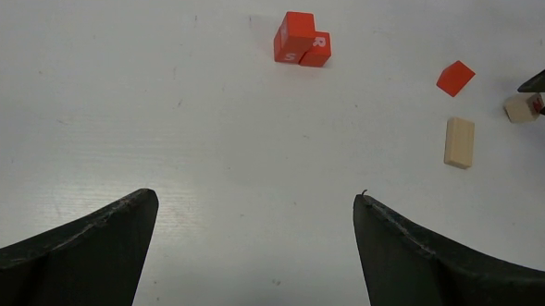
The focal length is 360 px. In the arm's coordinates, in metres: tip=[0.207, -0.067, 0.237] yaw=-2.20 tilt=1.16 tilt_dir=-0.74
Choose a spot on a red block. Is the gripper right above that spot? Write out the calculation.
Red block: at (455, 77)
Where the gripper would land: (207, 234)
Gap right in the image ≈ 0.300 m
Gap up in the image ≈ 0.201 m
Image right, in the arm's axes = (cos(yaw), sin(yaw)) = (cos(-2.20), sin(-2.20)) = (-0.589, -0.808)
Image up, in the arm's axes = (-sin(yaw), cos(yaw)) = (0.808, -0.589)
Move = gap right × image right + gap up × image up = 0.300 × (-0.589, -0.808) + 0.201 × (0.808, -0.589) = (-0.014, -0.361) m
Goal = tip + move = (0.207, -0.067) + (-0.014, -0.361) = (0.193, -0.428) m
Length of the move = √((-0.014)² + (-0.361)²) = 0.361 m
Lined up (within 0.02 m)? 0.361 ≥ 0.02, so no
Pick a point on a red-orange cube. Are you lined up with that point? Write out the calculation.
Red-orange cube: at (317, 55)
Where the gripper would land: (207, 234)
Gap right in the image ≈ 0.109 m
Gap up in the image ≈ 0.197 m
Image right, in the arm's axes = (cos(yaw), sin(yaw)) = (cos(-2.20), sin(-2.20)) = (-0.589, -0.808)
Image up, in the arm's axes = (-sin(yaw), cos(yaw)) = (0.808, -0.589)
Move = gap right × image right + gap up × image up = 0.109 × (-0.589, -0.808) + 0.197 × (0.808, -0.589) = (0.095, -0.204) m
Goal = tip + move = (0.207, -0.067) + (0.095, -0.204) = (0.302, -0.271) m
Length of the move = √(0.095² + (-0.204)²) = 0.225 m
Lined up (within 0.02 m)? 0.225 ≥ 0.02, so no
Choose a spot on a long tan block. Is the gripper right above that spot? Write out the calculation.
Long tan block: at (459, 128)
Where the gripper would land: (207, 234)
Gap right in the image ≈ 0.299 m
Gap up in the image ≈ 0.133 m
Image right, in the arm's axes = (cos(yaw), sin(yaw)) = (cos(-2.20), sin(-2.20)) = (-0.589, -0.808)
Image up, in the arm's axes = (-sin(yaw), cos(yaw)) = (0.808, -0.589)
Move = gap right × image right + gap up × image up = 0.299 × (-0.589, -0.808) + 0.133 × (0.808, -0.589) = (-0.069, -0.320) m
Goal = tip + move = (0.207, -0.067) + (-0.069, -0.320) = (0.138, -0.387) m
Length of the move = √((-0.069)² + (-0.320)²) = 0.327 m
Lined up (within 0.02 m)? 0.327 ≥ 0.02, so no
